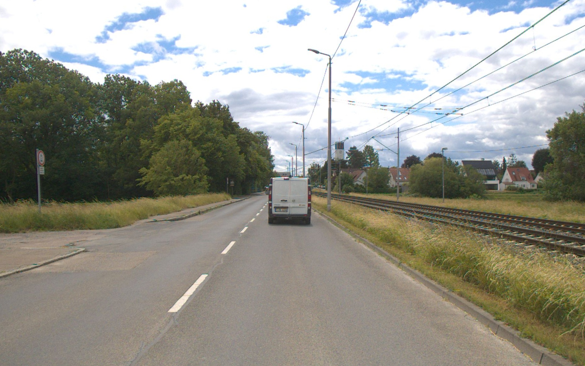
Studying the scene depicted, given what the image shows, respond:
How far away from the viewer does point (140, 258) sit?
1218 cm

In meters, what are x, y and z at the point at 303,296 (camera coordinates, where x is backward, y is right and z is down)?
(-7.77, 0.16, 1.56)

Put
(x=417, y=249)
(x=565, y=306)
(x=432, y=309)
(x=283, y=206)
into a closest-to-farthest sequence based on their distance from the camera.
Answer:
(x=565, y=306), (x=432, y=309), (x=417, y=249), (x=283, y=206)

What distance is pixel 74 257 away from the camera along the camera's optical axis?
41.8 feet

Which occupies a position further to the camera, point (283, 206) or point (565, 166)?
point (565, 166)

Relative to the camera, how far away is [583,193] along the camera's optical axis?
44.6 m

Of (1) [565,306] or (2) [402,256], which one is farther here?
(2) [402,256]

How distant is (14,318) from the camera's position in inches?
259

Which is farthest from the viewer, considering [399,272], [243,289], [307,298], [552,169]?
[552,169]

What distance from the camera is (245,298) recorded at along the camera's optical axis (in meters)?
7.55

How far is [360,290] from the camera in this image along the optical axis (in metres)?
8.16

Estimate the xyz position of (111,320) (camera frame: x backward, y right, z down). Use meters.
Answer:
(-6.45, -2.16, 1.56)

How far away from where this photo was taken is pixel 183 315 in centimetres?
662

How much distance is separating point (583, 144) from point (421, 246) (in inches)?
1547

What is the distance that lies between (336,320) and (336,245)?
27.8 ft

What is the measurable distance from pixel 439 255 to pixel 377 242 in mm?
4478

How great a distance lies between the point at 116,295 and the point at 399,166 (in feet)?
197

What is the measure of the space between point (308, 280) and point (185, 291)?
2.19 m

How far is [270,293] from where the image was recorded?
7977 mm

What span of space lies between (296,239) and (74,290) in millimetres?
8935

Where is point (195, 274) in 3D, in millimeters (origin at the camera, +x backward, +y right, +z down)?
(-9737, -1760, 1571)

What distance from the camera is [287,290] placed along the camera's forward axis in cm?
824

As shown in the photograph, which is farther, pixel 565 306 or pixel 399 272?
pixel 399 272
